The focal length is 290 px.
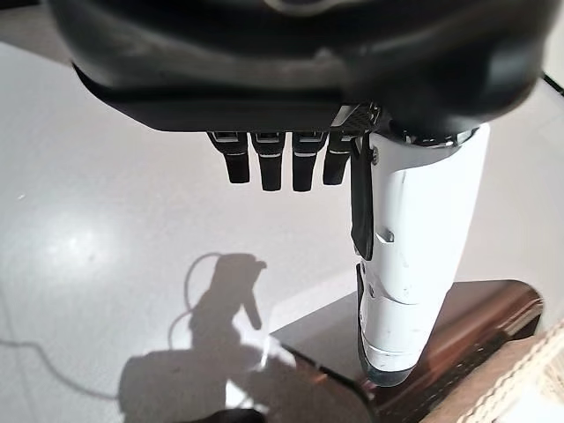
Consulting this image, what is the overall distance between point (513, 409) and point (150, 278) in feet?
1.982

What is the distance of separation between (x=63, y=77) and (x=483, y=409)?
1057mm

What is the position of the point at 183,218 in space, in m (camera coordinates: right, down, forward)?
(-0.247, 0.027, 0.669)

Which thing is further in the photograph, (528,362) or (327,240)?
(327,240)

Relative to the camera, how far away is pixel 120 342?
0.545 m

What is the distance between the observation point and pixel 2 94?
710 millimetres

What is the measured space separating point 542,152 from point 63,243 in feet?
4.878

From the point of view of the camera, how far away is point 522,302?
1.184 feet

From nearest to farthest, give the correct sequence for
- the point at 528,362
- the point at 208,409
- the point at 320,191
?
the point at 528,362
the point at 208,409
the point at 320,191

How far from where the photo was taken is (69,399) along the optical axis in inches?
19.52

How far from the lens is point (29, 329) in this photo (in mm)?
527

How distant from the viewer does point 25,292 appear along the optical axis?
551mm

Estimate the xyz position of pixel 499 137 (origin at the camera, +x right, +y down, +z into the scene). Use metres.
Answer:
(0.747, -0.251, 1.015)

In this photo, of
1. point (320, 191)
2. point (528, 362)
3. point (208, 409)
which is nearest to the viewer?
point (528, 362)

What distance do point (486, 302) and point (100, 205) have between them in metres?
0.743

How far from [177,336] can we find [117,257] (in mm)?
209

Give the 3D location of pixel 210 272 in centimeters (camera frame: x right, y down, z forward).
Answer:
(-17.5, 14.4, 63.1)

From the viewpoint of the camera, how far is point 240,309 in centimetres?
61.1

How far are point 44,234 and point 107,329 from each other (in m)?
0.247

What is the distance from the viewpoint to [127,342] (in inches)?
21.53

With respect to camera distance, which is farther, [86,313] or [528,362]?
[86,313]

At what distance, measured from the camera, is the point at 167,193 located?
687 millimetres

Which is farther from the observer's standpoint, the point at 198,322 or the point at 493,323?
the point at 198,322
